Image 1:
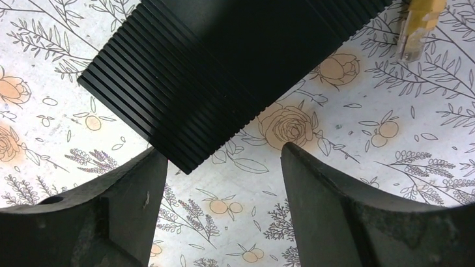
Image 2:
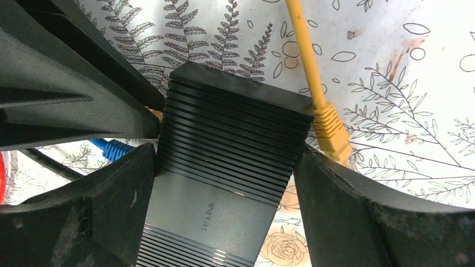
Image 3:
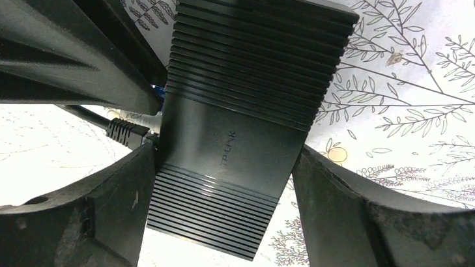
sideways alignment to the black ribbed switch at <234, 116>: right by 0.005 meters
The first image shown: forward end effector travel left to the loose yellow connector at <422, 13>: 0.024 meters
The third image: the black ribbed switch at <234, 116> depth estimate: 0.122 meters
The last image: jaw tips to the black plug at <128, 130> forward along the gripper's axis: 0.010 meters
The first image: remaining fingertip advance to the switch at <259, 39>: 0.010 meters
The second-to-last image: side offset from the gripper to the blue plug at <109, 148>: left by 0.066 meters
